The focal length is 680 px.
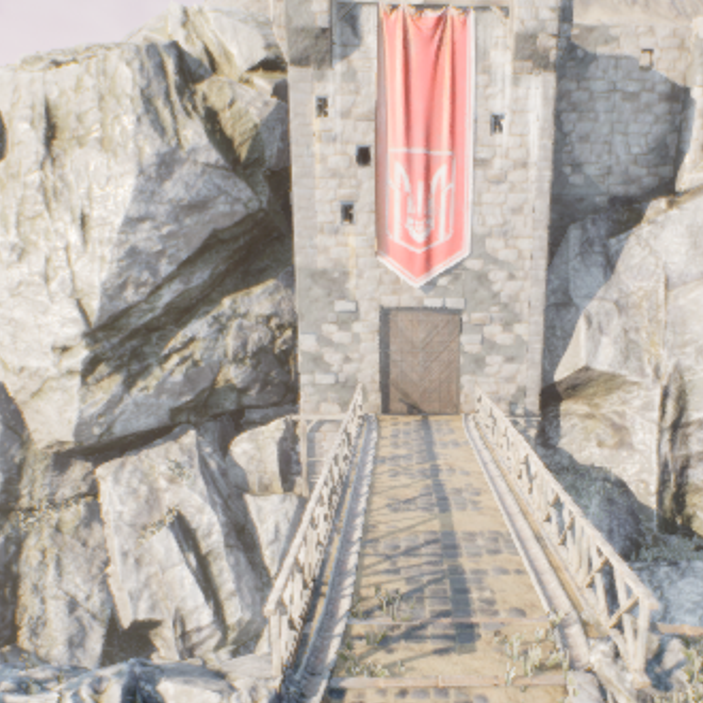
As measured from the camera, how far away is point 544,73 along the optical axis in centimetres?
2436

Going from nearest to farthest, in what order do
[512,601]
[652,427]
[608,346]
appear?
[512,601] < [652,427] < [608,346]

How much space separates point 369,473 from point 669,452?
12.1 m

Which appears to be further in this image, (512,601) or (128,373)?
(128,373)

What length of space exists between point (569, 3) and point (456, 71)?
4.32 metres

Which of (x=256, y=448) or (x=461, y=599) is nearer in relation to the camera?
(x=461, y=599)

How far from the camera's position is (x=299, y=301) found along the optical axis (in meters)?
25.7

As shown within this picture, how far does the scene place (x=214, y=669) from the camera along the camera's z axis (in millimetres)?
8532

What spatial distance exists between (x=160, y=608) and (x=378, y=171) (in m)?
17.0

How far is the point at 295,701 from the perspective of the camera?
291 inches

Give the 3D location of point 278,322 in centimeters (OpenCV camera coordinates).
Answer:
(-268, -92, 2723)

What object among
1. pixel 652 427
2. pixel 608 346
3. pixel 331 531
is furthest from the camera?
pixel 608 346

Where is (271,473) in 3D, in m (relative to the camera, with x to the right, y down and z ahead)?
(-2.99, 4.85, 26.46)

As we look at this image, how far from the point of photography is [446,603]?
9775 millimetres

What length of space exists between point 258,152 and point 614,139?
44.8 feet

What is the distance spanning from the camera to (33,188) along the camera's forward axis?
2734 centimetres

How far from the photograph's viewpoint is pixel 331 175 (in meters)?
25.2

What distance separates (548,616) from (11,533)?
21.8 metres

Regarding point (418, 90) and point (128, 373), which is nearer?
point (418, 90)

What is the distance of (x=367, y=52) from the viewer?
81.4 ft

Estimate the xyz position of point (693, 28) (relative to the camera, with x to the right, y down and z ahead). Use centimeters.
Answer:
(1304, -1199, 2666)

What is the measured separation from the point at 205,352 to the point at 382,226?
806 cm

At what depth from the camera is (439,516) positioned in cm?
1383
